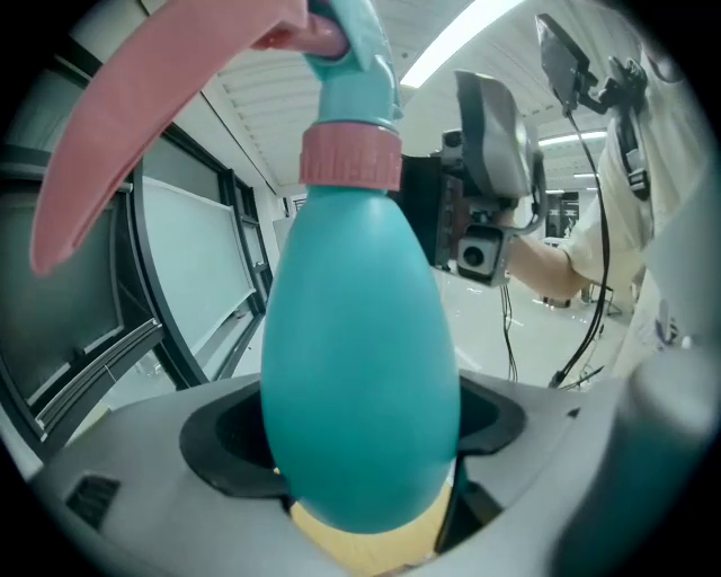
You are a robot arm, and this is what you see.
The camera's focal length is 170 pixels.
Estimate the camera's range to the spray bottle at column 362, row 371.
(A) 8.8 cm
(B) 5.4 cm
Answer:
B
What distance separates the spot at column 249, row 263 from the spot at column 224, row 307?
(A) 413.4 cm
(B) 874.7 cm
(C) 92.3 cm
(D) 195.3 cm
Answer:
C
What's the camera's distance to the spot at column 249, row 263?
(A) 220.8 cm
(B) 47.1 cm
(C) 477.8 cm
(D) 102.0 cm
Answer:
A
What's the distance from my viewpoint to the spot at column 483, row 422?
(A) 5.3 cm
(B) 2.1 cm
(C) 1.3 cm
(D) 3.3 cm
Answer:
A
What's nearer the camera in this picture, the spot at column 237, row 242 or the spot at column 224, row 307?
(A) the spot at column 237, row 242
(B) the spot at column 224, row 307
Answer:
B
Checking: how far is the spot at column 372, row 163 from my camera right now?
(A) 6.6 cm
(B) 3.1 cm
(C) 1.4 cm
Answer:
A
